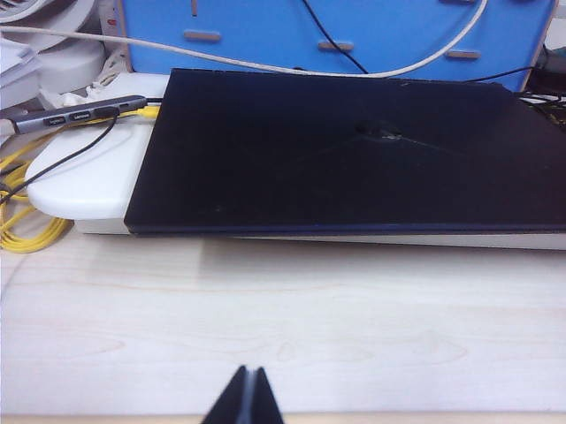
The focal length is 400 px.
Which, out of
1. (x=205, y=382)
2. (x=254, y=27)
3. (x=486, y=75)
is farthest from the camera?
(x=486, y=75)

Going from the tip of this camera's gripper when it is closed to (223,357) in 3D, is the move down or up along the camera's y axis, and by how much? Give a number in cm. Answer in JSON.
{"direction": "down", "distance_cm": 4.2}

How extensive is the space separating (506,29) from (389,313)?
0.395 m

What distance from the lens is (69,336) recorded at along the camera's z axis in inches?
8.93

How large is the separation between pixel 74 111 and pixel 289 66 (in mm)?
251

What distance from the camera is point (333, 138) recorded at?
1.028 feet

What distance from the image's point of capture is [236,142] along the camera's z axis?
0.971 feet

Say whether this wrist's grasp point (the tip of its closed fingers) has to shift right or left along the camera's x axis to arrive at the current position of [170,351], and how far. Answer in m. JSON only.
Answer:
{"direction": "left", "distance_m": 0.058}

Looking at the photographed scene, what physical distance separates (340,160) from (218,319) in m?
0.137

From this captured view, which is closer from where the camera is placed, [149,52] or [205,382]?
[205,382]

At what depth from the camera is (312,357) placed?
22.7cm

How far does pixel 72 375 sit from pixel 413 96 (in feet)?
1.191

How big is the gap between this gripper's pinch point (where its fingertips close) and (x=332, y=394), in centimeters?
13.2

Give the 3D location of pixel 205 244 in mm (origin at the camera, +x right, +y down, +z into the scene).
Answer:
(-62, 23, 294)

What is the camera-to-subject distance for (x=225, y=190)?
0.809 ft

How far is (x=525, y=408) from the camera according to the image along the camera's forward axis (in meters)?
0.213

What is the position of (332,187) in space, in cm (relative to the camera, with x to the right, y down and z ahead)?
(2.7, -1.6, 25.8)

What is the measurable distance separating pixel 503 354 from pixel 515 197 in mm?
101

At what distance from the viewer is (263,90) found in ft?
1.259

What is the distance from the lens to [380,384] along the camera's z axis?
217 mm

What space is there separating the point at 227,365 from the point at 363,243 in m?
0.137

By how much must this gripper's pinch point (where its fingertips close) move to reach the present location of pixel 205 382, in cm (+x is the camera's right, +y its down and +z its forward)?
(-3.5, 5.1, 11.6)

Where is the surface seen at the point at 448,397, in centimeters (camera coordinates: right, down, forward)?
(8.4, 9.8, 21.4)

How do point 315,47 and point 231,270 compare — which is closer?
point 231,270

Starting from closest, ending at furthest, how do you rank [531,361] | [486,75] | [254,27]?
[531,361], [254,27], [486,75]

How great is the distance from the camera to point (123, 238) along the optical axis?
293 mm

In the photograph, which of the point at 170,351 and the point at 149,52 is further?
the point at 149,52
